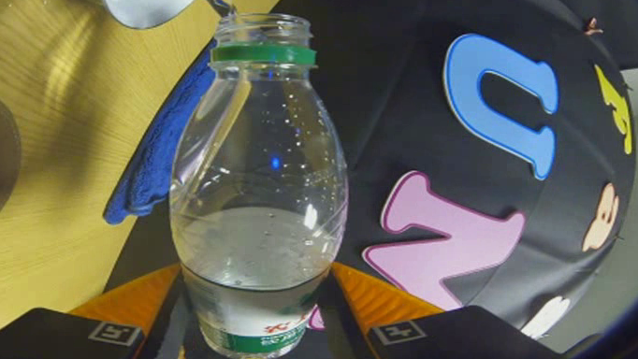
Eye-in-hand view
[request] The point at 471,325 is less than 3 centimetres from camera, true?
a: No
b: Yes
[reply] a: No
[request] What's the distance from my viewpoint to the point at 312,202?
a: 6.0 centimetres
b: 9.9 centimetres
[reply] b: 9.9 centimetres
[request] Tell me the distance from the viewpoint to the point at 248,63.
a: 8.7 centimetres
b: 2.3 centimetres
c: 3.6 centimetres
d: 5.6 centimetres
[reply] a: 8.7 centimetres
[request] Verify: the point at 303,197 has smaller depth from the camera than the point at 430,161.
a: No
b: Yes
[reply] b: Yes
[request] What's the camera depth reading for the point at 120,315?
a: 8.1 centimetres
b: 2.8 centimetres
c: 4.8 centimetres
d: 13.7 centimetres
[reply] a: 8.1 centimetres
